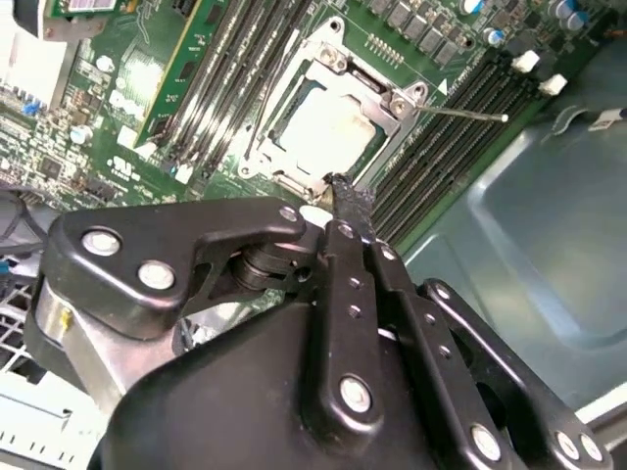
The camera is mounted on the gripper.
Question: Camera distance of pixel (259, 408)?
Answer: I'd estimate 2.4 inches.

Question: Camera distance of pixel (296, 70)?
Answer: I'd estimate 8.0 inches.

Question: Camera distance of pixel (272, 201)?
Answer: I'd estimate 4.6 inches.

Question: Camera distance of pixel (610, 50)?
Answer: I'd estimate 7.5 inches.

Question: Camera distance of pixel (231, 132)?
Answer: I'd estimate 8.7 inches.

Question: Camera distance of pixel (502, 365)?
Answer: I'd estimate 3.9 inches.

